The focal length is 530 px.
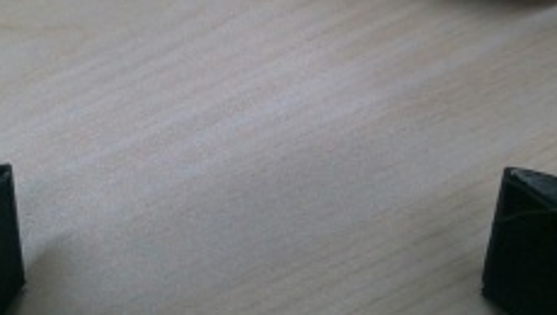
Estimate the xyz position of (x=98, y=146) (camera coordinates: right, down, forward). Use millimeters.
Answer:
(-40, -2, 111)

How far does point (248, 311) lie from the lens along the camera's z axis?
98mm

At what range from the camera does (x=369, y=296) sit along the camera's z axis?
103mm

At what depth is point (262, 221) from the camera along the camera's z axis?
10.7cm

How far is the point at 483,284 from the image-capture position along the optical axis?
0.348 ft

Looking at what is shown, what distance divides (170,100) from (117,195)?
26 mm

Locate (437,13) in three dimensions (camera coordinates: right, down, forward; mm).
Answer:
(40, -37, 141)

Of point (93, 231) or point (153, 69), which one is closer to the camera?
point (93, 231)

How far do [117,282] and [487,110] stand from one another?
0.091m

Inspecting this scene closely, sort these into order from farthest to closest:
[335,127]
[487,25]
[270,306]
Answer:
[487,25]
[335,127]
[270,306]

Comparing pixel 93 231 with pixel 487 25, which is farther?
pixel 487 25

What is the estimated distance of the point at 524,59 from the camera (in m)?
0.136

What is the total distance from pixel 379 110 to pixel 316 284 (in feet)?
0.144

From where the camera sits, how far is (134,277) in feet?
0.323

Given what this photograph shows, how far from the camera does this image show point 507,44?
0.452 ft

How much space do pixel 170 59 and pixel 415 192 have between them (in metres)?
0.063

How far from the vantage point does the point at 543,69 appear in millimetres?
135

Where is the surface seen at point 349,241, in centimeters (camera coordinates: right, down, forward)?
(1.4, 1.7, 10.8)

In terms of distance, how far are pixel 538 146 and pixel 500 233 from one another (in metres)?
0.043

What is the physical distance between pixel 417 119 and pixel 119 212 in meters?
0.069

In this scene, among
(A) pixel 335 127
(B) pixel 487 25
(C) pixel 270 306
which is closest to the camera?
(C) pixel 270 306

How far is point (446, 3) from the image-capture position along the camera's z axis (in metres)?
0.143
